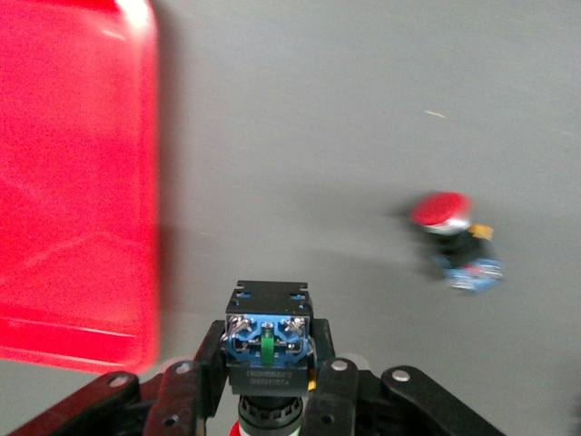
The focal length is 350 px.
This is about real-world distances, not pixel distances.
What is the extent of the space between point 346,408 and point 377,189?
8.59 inches

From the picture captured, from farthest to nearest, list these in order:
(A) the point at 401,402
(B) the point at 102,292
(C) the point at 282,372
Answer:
1. (B) the point at 102,292
2. (C) the point at 282,372
3. (A) the point at 401,402

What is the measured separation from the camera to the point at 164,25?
0.257 m

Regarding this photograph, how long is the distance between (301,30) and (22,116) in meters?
0.237

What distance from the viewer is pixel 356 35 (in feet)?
0.827

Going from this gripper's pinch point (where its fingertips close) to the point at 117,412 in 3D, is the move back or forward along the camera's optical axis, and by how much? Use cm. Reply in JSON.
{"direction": "back", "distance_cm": 6.2}

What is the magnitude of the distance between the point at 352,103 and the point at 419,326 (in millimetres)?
209

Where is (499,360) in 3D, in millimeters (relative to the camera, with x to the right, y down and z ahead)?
(196, 131, 331)

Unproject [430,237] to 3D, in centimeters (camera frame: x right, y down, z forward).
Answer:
(11.6, 1.3, 29.7)

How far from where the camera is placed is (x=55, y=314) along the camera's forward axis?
13.71 inches

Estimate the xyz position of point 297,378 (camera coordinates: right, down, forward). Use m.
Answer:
(0.002, 0.063, 0.141)

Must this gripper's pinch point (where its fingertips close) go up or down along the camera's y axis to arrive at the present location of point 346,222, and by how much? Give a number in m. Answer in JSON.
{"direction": "up", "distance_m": 0.062}

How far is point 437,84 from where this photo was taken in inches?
10.18

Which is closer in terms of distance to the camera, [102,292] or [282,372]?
[282,372]

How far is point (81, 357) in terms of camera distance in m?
0.333

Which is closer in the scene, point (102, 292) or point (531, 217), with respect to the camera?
point (531, 217)

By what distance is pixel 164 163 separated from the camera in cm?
29.1

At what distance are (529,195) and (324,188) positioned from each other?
165mm

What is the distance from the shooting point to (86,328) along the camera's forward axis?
0.351 m

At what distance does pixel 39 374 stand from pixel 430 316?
0.410 metres

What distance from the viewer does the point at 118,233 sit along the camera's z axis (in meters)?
0.313

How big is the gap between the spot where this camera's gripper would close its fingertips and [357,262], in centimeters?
16.1

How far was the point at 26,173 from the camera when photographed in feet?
0.988

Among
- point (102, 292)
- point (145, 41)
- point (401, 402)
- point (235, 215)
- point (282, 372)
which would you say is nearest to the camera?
point (401, 402)

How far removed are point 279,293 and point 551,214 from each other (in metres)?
0.255

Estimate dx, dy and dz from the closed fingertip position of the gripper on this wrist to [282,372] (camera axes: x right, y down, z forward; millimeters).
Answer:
(6, -2, -24)

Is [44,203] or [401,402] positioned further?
[44,203]
